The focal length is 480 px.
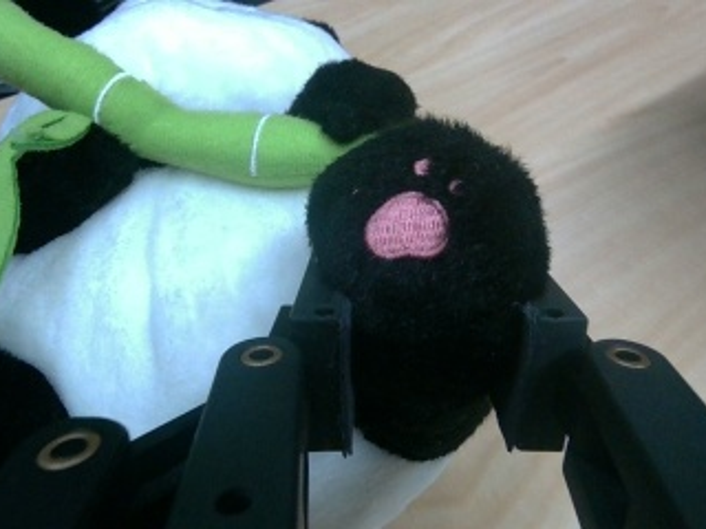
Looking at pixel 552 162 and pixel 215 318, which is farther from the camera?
pixel 552 162

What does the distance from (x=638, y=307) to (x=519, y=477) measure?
3.49 inches

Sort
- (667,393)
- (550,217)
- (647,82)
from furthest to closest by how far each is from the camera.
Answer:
(647,82), (550,217), (667,393)

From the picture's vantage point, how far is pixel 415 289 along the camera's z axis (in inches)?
3.07

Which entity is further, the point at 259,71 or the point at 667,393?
the point at 259,71

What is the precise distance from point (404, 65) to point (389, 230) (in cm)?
26.0

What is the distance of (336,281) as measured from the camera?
0.08m

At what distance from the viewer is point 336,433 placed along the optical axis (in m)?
0.08

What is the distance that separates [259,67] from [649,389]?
131mm

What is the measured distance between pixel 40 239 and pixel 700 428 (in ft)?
0.49

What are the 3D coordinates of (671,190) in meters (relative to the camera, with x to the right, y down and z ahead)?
(0.156, -0.036, 0.227)

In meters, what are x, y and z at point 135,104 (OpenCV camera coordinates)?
(-0.050, -0.037, 0.112)

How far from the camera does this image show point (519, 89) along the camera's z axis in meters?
0.28

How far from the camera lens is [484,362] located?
0.269 feet

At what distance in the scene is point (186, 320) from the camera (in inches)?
3.92

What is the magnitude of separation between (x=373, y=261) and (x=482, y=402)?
0.04 m

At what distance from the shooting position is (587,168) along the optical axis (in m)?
0.24

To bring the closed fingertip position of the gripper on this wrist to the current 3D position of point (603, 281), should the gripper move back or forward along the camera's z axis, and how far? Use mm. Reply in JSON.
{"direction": "forward", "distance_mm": 90}

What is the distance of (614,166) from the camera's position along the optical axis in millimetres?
240

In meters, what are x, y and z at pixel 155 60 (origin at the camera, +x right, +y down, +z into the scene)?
(-0.057, -0.060, 0.142)

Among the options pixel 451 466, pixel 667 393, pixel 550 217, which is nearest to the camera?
pixel 667 393

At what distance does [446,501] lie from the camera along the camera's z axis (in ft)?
0.53

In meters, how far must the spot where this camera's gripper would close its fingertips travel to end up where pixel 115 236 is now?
0.08

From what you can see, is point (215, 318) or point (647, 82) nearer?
point (215, 318)

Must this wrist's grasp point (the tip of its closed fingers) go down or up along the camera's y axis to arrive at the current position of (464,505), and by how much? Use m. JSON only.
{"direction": "down", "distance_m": 0.074}

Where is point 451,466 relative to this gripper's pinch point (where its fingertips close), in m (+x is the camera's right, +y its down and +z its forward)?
(0.020, 0.064, 0.054)

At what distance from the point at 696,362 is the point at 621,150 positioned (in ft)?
0.39
